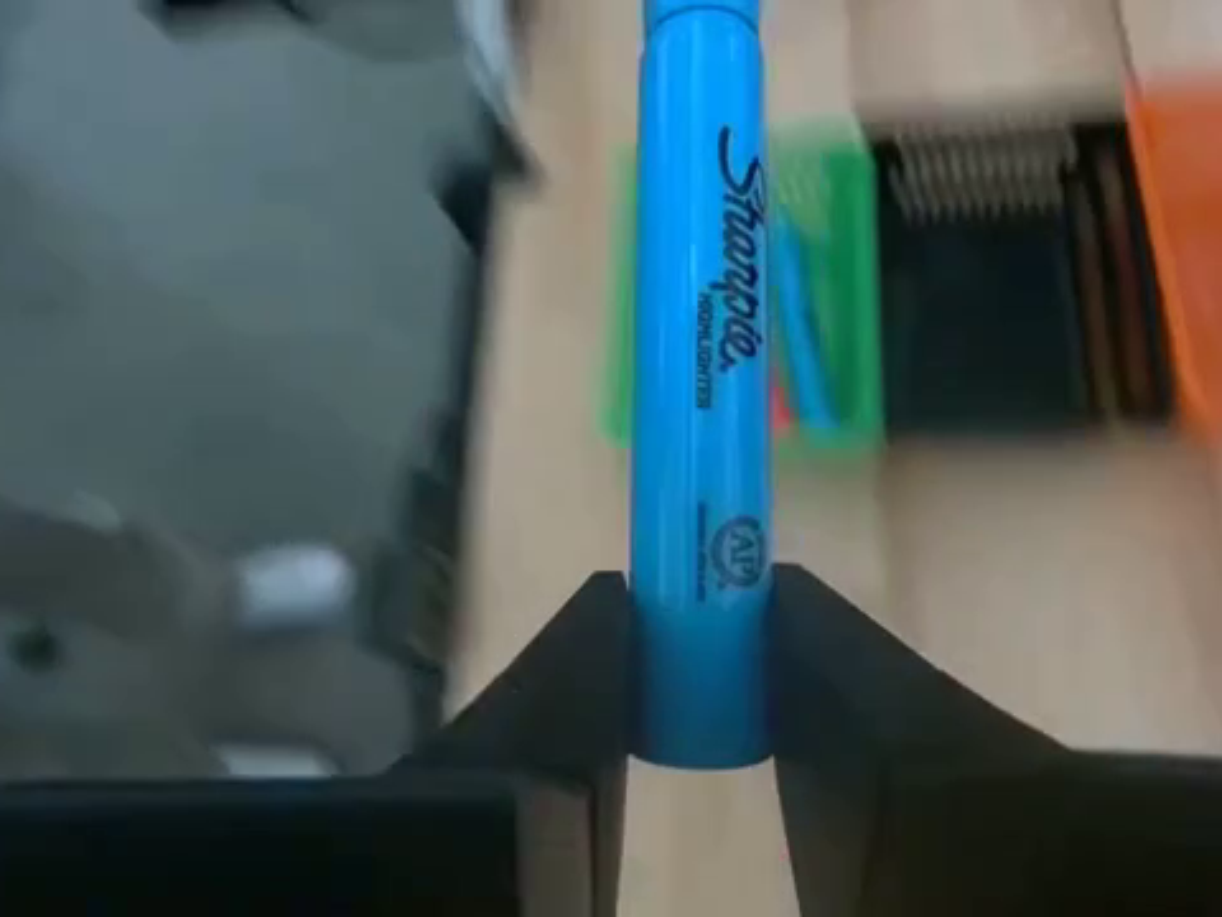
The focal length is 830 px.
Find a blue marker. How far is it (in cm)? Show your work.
Position in the image: (698, 582)
Edge pixels: (637, 384), (767, 384)
Span in pixels = 767 − 637 = 130 px
True span ≈ 1.5 cm
Distance = focal length × true span ÷ span in pixels = 830 × 1.5 ÷ 130 = 9.6 cm
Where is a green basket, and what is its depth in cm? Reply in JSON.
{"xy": [823, 169], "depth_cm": 39.3}
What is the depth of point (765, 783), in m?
0.346
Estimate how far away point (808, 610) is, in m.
0.090
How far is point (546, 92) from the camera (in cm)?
50.7
